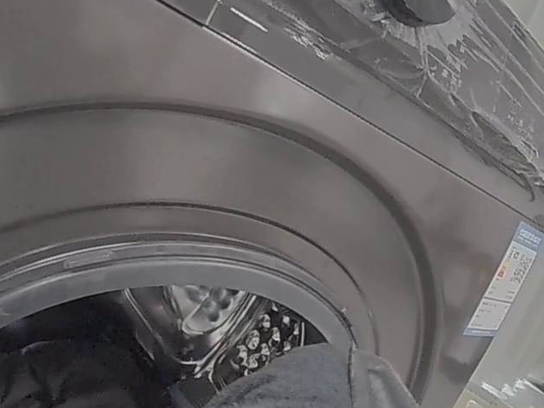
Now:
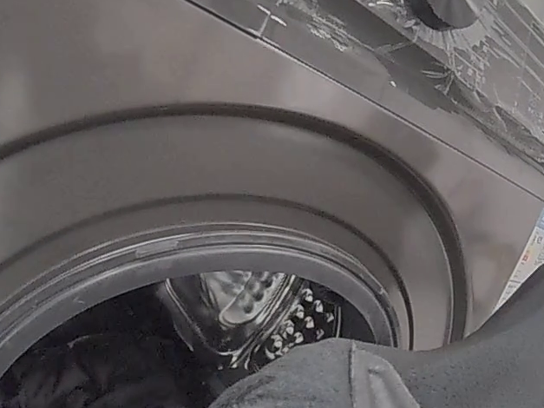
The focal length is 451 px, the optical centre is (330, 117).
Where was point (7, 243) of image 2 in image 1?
out of view
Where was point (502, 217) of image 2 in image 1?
[477, 230]
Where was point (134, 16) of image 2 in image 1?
out of view
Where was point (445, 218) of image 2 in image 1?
[415, 231]
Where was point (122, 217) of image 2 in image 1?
[51, 222]
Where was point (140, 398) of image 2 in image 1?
out of view
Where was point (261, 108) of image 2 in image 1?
[207, 106]
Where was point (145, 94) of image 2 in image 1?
[74, 85]
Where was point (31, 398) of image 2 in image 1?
out of view
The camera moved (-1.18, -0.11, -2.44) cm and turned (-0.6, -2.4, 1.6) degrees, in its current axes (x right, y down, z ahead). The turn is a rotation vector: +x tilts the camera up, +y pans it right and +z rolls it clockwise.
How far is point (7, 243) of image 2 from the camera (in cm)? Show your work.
Same point in image 1: out of view, so can't triangulate
Estimated depth ≈ 17.4 cm
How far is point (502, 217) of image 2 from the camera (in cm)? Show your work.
Same point in image 1: (477, 230)
Lens distortion: too large to triangulate
Estimated depth ≈ 35.4 cm
